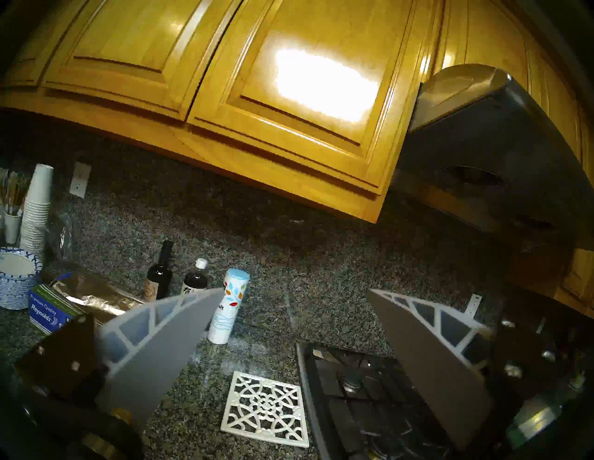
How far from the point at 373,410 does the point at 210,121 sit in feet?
2.454

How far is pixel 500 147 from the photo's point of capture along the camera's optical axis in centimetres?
36.8

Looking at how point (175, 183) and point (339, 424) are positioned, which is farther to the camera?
point (175, 183)

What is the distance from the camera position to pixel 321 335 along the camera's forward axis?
814 mm

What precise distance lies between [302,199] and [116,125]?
0.419 metres

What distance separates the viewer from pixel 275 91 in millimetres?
407

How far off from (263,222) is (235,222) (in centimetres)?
9.0

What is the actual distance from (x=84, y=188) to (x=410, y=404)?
3.974 ft

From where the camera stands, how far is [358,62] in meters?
0.419

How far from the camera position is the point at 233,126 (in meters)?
0.405

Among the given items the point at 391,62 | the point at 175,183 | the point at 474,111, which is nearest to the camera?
the point at 474,111

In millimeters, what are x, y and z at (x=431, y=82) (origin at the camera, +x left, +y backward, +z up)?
(-290, -423, 319)

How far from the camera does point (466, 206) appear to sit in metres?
0.759

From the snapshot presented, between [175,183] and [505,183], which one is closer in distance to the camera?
[505,183]

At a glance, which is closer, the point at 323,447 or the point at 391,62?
the point at 323,447

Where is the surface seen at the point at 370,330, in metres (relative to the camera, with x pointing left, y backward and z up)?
(-0.287, -0.840, -0.382)

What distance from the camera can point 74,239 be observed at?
2.139ft

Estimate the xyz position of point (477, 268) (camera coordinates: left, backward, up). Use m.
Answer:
(-0.784, -0.878, -0.160)

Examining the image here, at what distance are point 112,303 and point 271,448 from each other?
559 mm

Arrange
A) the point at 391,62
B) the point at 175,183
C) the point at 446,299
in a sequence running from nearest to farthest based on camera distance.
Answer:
the point at 391,62 → the point at 175,183 → the point at 446,299

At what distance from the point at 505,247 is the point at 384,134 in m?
0.938

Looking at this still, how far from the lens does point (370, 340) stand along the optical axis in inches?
33.33

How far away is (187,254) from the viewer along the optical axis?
2.347 ft
